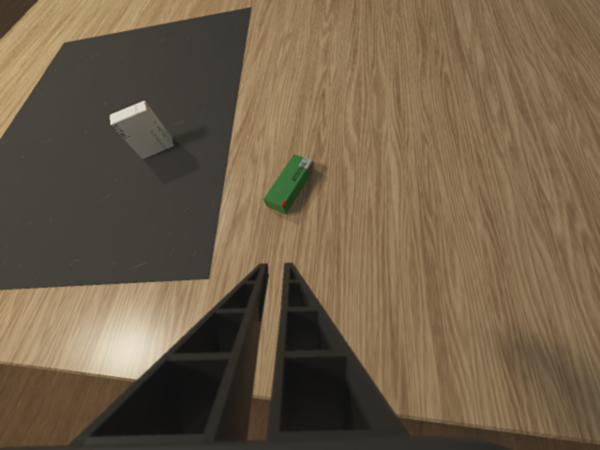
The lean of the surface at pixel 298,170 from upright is 89 deg.
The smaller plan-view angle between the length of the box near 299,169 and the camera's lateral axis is 61 deg.
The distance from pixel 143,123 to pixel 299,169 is 175 mm.
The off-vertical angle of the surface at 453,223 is 90 deg.
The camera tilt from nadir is 30 deg.
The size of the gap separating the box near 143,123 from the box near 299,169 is 149 mm.
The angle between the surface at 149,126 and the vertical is 0 deg.
